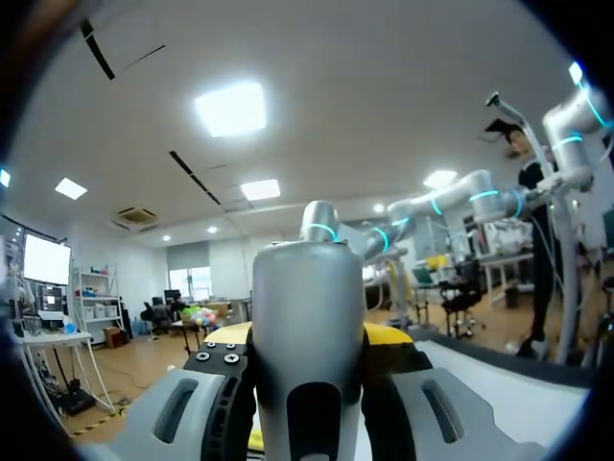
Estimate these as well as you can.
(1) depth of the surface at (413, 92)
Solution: That's 60.7 in.
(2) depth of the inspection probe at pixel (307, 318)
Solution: That's 2.8 in.
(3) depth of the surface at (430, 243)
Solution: That's 180.8 in.
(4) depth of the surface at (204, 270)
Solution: That's 183.2 in.
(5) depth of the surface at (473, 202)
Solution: That's 20.9 in.
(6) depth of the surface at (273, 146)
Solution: That's 89.9 in.
